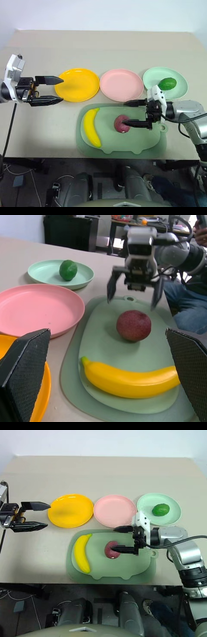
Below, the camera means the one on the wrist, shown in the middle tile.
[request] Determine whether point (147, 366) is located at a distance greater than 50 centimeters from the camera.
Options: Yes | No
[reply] No
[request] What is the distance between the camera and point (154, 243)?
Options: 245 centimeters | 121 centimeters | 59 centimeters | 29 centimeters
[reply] 29 centimeters
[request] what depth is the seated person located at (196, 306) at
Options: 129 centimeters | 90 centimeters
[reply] 90 centimeters
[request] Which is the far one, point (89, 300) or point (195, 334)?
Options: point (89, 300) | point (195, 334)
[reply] point (89, 300)
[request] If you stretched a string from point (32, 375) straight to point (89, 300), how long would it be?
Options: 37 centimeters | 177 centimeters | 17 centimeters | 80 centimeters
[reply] 37 centimeters
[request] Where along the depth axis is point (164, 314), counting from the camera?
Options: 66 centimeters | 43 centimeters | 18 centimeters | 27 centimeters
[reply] 43 centimeters
